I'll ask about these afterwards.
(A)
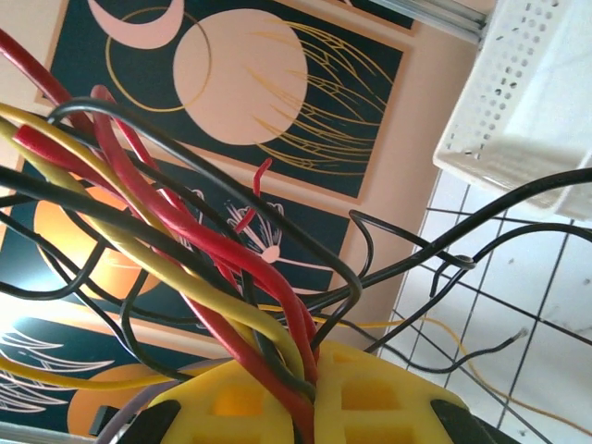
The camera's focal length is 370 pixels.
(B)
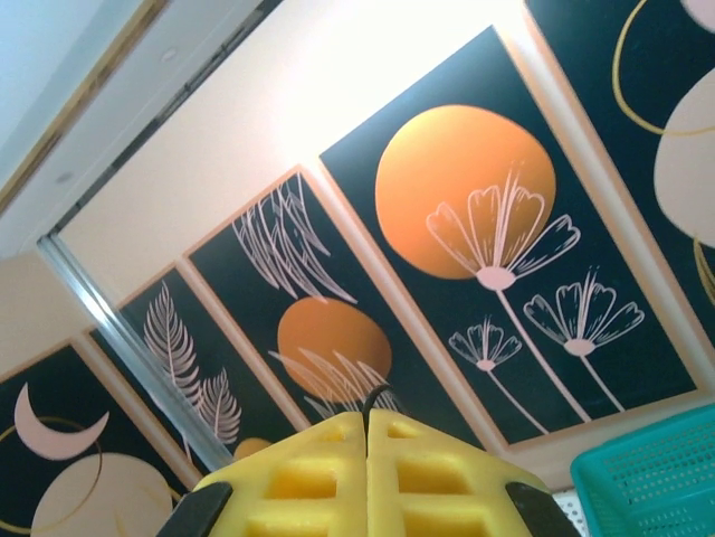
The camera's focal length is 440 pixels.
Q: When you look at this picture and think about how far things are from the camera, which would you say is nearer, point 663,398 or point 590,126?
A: Point 590,126
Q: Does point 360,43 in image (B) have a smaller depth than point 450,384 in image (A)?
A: No
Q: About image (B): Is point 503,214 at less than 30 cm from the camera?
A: No
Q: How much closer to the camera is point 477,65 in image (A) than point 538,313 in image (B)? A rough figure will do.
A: 20 cm
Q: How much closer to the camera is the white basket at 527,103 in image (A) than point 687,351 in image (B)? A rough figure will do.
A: 16 cm
